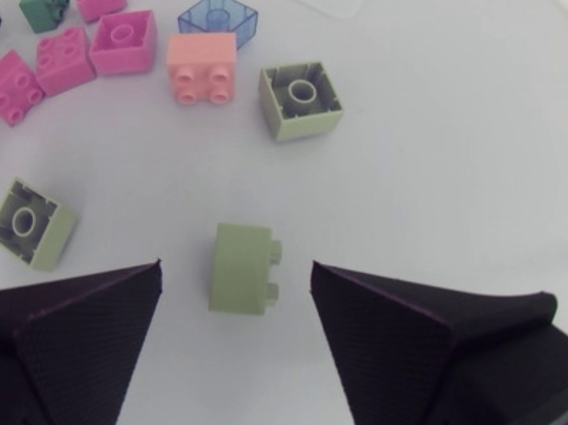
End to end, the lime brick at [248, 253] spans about 3.1 cm.
